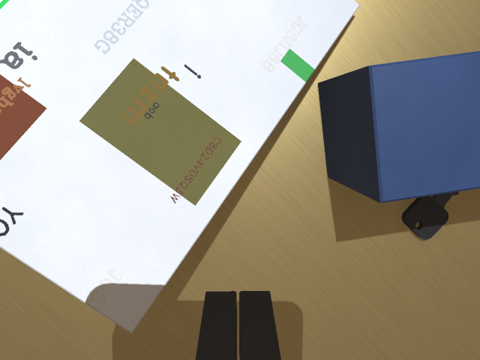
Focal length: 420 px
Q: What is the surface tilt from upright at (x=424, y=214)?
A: 90 deg
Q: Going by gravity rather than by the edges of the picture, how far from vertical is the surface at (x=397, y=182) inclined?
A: 90 deg
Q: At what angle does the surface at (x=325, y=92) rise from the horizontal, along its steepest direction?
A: 90 deg
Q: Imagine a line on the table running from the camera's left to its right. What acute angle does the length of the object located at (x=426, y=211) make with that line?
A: 48 deg
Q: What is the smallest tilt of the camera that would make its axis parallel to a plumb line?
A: 9 deg
